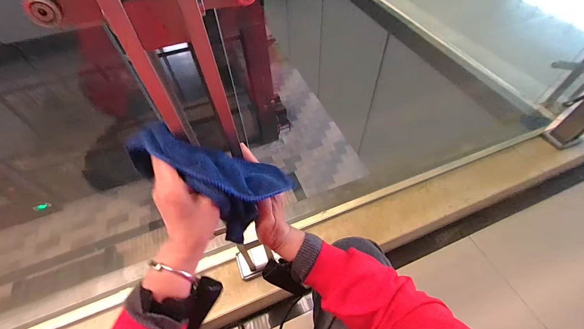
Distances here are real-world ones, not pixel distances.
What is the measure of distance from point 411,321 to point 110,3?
435 millimetres

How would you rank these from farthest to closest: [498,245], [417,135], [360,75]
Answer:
[360,75] → [417,135] → [498,245]

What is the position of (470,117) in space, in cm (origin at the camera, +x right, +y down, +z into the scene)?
(79.7, -20.9, 118.5)

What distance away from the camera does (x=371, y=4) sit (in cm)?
175.9

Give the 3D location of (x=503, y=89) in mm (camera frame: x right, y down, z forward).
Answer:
(885, -312, 1107)

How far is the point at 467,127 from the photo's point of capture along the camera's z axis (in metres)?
1.211

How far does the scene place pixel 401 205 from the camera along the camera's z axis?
33.65 inches

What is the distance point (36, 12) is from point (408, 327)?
0.492m

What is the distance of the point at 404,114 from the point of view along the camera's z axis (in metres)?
1.689

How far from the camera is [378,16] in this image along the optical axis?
174.1 cm

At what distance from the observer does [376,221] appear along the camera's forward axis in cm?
82.5

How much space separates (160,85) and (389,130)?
1822 millimetres

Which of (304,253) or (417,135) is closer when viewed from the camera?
(304,253)

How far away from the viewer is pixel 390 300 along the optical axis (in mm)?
346

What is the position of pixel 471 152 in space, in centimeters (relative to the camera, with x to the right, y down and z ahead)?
(82.3, -5.6, 121.7)

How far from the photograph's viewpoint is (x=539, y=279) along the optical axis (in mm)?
695

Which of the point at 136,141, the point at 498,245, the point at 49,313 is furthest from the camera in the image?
the point at 498,245

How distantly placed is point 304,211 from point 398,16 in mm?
1413

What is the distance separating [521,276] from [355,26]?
6.105ft

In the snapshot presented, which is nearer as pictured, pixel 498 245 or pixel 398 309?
pixel 398 309

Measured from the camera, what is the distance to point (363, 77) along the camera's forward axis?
2.040 metres

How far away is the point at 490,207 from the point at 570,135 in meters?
0.388

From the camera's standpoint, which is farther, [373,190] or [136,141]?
[373,190]
